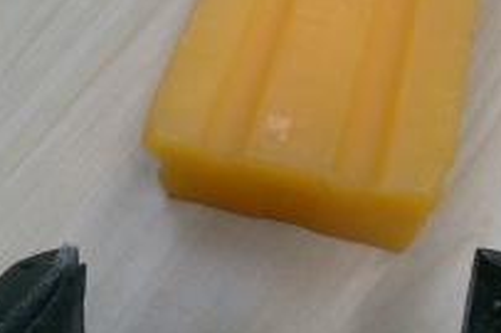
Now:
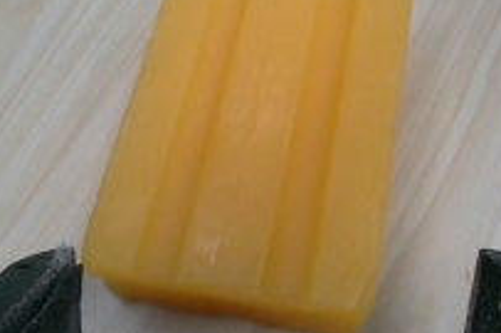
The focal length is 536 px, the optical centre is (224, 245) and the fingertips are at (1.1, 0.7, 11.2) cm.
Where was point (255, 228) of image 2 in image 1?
[328, 112]
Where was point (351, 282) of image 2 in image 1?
[427, 169]
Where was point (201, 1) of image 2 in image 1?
out of view
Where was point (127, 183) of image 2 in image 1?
[196, 62]
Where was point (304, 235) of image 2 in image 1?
[378, 122]
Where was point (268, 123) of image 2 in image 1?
[343, 19]
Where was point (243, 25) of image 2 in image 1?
out of view
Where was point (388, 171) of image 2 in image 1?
[466, 69]
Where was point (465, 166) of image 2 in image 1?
out of view
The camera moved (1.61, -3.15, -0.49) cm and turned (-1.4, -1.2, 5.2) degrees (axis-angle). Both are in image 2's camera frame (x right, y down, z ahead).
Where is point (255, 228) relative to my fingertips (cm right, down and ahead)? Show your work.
Same point in image 1: (328, 112)
Lens distortion: small
With the camera's turn undone = (328, 112) rotated by (1.4, 1.2, -5.2) degrees = (327, 88)
Shift in y = 88 - 228 = -140 px
Pixels from centre = 88 - 245 = -157 px
Depth = (focal length * move down - pixels from centre * move ahead) / shift = (536 * (-3.15) - (-157) * (-0.49)) / (-140) = (-1688.4 - 76.93) / (-140) = -1765.33 / (-140) = 12.6 cm
Right of the camera = (x - centre x) * depth / focal length = (255 - 224) * 12.6 / 536 = 0.7 cm
Down from the camera = (y - centre y) * depth / focal length = (228 - 245) * 12.6 / 536 = -0.4 cm
From the fingertips = (right, down, depth) - fingertips = (0.7, -0.4, 12.6) - (1.1, 0.7, 11.2) = (-0.4, -1.1, 1.4) cm
Is that point where the fingertips would close? no
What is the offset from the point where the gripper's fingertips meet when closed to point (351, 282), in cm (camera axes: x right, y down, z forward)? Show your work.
Same point in image 1: (427, 169)
Lens distortion: small
With the camera's turn undone = (427, 169) rotated by (1.4, 1.2, -5.2) degrees = (432, 136)
Shift in y = 136 - 282 = -146 px
Pixels from centre = 136 - 245 = -109 px
Depth = (focal length * move down - pixels from centre * move ahead) / shift = (536 * (-3.15) - (-109) * (-0.49)) / (-146) = (-1688.4 - 53.41) / (-146) = -1741.81 / (-146) = 11.9 cm
Right of the camera = (x - centre x) * depth / focal length = (351 - 224) * 11.9 / 536 = 2.8 cm
Down from the camera = (y - centre y) * depth / focal length = (282 - 245) * 11.9 / 536 = 0.8 cm
From the fingertips = (right, down, depth) - fingertips = (2.8, 0.8, 11.9) - (1.1, 0.7, 11.2) = (1.7, 0.1, 0.7) cm
Is that point where the fingertips would close? maybe
